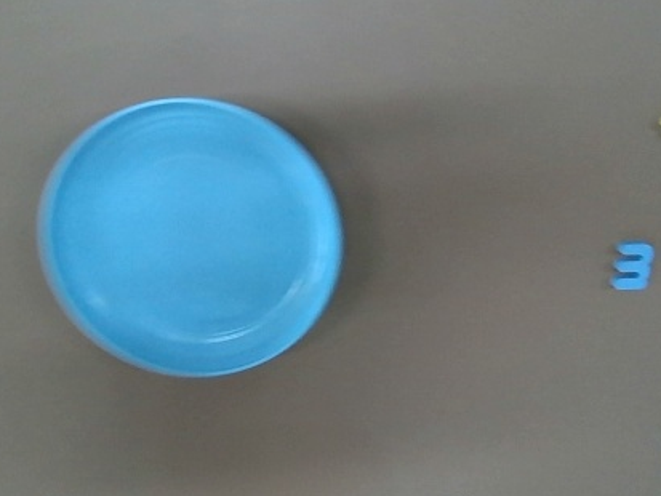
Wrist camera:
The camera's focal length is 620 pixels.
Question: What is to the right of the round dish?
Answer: A small blue letter-shaped piece is to the right of the dish.

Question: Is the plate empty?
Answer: Yes, it's empty.

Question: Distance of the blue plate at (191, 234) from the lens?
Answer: 0.427 m

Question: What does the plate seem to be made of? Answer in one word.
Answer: Plastic

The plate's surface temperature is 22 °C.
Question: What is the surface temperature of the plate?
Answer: 22 °C

